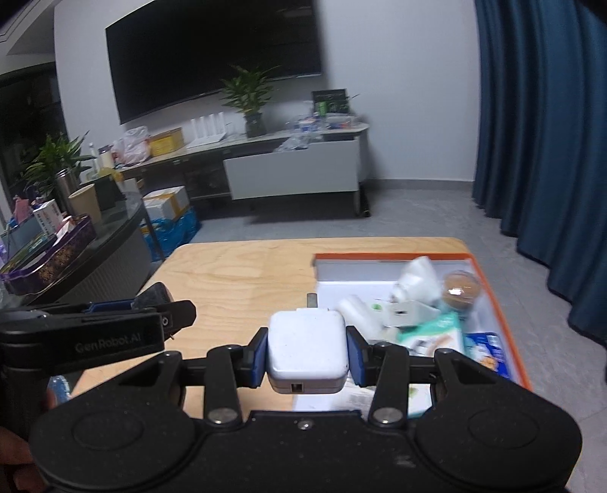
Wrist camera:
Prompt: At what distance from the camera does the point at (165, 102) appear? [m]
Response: roughly 1.382 meters

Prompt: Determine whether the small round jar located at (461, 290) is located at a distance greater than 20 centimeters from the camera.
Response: yes

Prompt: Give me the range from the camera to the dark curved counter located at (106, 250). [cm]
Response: roughly 53.1 centimeters

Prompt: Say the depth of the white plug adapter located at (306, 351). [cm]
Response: roughly 11.3 centimeters

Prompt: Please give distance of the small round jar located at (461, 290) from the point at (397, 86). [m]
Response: roughly 1.493 meters

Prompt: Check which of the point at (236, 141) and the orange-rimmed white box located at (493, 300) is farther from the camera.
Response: the point at (236, 141)

